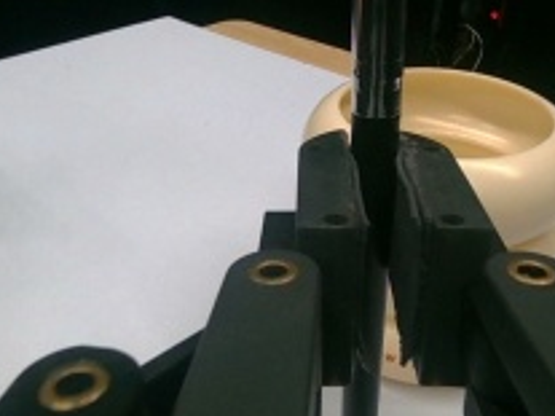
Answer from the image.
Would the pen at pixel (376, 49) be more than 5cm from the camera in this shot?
Yes

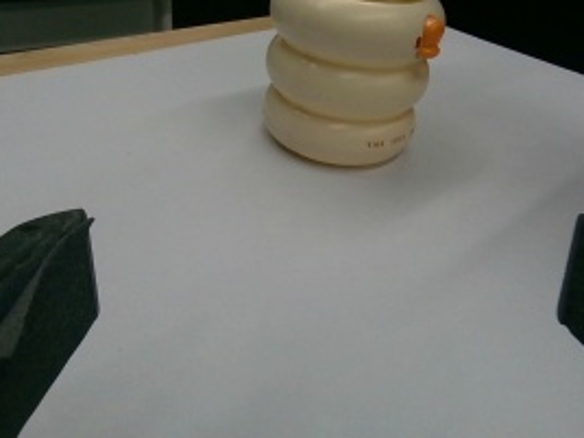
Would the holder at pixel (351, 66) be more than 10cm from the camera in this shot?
Yes

